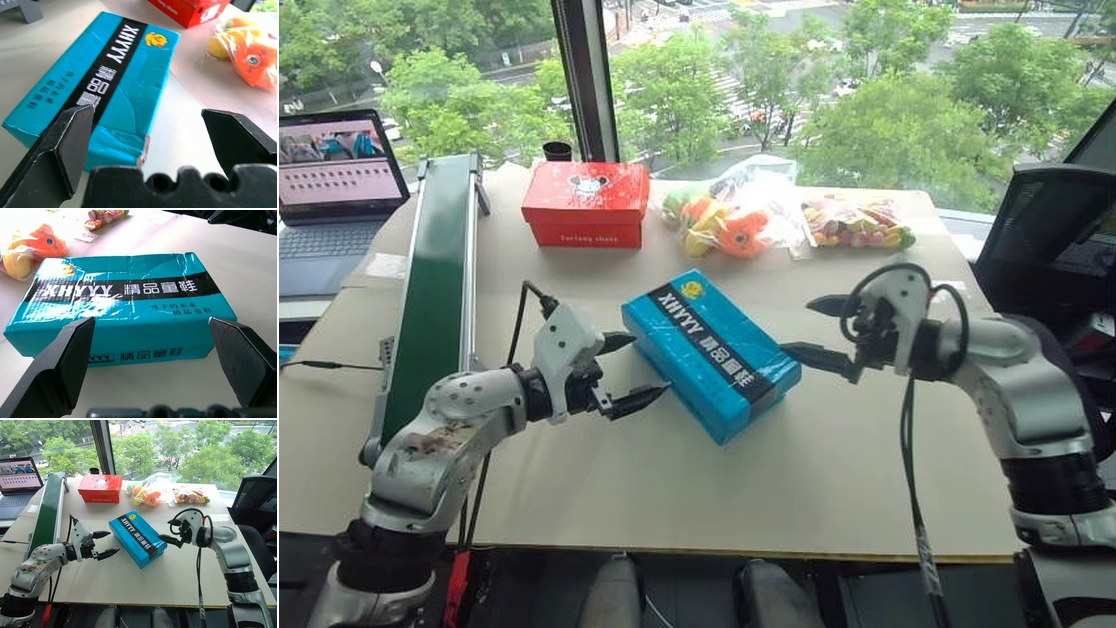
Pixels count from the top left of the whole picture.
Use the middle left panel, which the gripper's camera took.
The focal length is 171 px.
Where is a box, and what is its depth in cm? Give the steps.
Location: (130, 309)
Opposite edges: (13, 315), (229, 305)
Apparent span = sqrt((229 - 13)^2 + (315 - 305)^2) = 216 px
True span ≈ 20.9 cm
Distance from the camera = focal length * true span / apparent span = 171 * 20.9 / 216 = 16.5 cm
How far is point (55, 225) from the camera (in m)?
0.408
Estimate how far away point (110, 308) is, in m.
0.164
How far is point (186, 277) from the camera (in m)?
0.203
